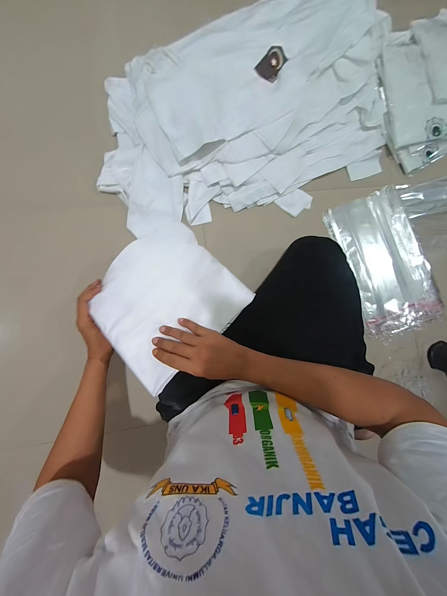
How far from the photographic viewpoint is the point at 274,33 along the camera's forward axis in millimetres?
571

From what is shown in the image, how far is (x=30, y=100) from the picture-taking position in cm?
92.2

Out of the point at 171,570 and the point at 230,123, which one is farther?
the point at 230,123

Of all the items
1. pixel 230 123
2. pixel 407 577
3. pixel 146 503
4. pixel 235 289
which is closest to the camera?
pixel 407 577

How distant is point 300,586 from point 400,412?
234 mm

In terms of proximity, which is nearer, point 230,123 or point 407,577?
point 407,577

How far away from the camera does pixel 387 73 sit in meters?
0.615

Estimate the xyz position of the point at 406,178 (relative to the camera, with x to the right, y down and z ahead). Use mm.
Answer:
(554, -361, 672)

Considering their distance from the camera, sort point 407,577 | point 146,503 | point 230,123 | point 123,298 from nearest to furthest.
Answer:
point 407,577
point 146,503
point 123,298
point 230,123

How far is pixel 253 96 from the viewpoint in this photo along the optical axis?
561 mm

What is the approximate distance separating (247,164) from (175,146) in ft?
0.607

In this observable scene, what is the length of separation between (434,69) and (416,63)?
5.8 centimetres

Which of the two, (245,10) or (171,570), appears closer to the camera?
(171,570)

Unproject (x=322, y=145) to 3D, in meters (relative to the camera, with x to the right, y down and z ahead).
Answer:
(0.277, -0.426, 0.620)

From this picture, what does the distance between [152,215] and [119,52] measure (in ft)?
3.224

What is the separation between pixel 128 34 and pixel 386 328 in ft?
5.009

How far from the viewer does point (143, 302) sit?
433mm

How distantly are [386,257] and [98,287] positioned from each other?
0.771 m

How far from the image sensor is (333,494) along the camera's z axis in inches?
8.44

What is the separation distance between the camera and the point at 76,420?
0.402 m

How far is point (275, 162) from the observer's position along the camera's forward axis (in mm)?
596

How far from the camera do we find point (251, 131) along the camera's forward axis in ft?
1.821

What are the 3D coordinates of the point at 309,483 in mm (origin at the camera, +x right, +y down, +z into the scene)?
(88, 190, 227)
